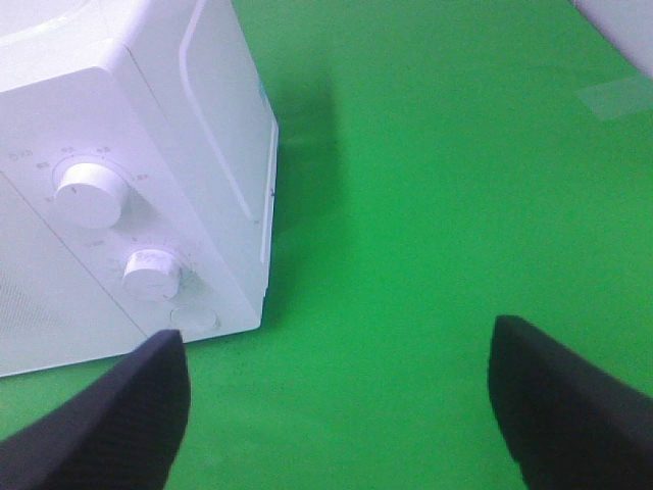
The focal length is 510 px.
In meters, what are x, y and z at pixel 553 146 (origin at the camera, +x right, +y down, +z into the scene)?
(0.225, -0.079, 0.512)

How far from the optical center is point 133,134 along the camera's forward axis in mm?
283

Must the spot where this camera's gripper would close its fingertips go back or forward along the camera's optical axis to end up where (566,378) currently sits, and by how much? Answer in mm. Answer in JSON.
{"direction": "back", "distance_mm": 28}

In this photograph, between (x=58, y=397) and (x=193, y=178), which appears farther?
(x=58, y=397)

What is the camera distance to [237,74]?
0.471m

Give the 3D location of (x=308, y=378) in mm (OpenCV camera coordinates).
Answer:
(-14, 114, 381)

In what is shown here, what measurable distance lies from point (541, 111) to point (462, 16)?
0.853 feet

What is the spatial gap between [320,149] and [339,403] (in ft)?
1.021

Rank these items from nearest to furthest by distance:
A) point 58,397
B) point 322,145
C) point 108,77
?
point 108,77
point 58,397
point 322,145

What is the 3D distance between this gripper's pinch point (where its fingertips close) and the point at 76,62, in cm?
22.2

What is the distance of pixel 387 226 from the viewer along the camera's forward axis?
0.479 m

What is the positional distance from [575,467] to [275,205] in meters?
0.462

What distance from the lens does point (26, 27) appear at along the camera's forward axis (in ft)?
1.029

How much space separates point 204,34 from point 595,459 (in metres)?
0.390

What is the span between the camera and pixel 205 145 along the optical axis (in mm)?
360

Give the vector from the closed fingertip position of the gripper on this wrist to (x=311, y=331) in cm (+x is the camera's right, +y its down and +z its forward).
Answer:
(-1.3, 5.4, 29.1)

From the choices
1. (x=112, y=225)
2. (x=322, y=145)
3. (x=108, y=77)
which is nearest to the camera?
(x=108, y=77)

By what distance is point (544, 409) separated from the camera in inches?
3.70

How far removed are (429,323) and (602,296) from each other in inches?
5.06

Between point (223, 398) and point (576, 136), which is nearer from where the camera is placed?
point (223, 398)

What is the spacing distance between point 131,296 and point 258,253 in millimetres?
109

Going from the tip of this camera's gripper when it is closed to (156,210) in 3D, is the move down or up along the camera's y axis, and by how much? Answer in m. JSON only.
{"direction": "up", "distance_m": 0.041}

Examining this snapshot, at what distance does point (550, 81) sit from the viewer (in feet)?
1.934

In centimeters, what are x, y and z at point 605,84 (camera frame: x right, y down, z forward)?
(30.5, -15.5, 56.4)

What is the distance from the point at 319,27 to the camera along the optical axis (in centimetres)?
82.3

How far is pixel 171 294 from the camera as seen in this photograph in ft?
1.154
